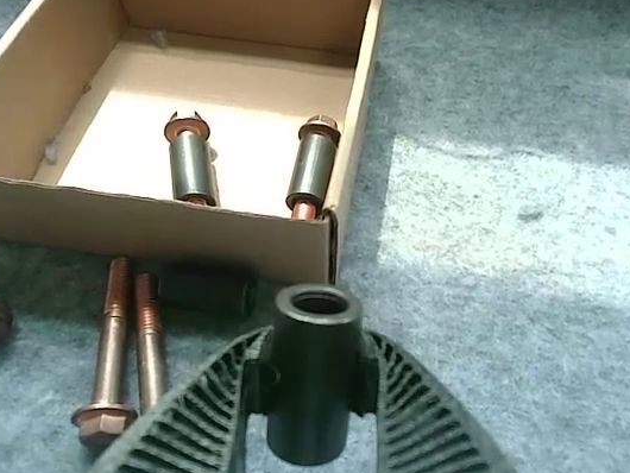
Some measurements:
Is pixel [188, 244] at less than 9 centimetres from the camera?
=> no
How much distance separates the camera from pixel [222, 304]? Don't use digits.
=> twenty-one centimetres
Range to pixel [30, 144]? Don't use digits.
=> twenty-five centimetres
Determine whether pixel [392, 270] is located at a distance greater than 10 centimetres from the camera.
=> yes
Let me know whether pixel [230, 239] is farther from the camera than 9 centimetres.
=> yes
Say the depth of pixel [546, 155]. Don't use digits.
=> twenty-six centimetres
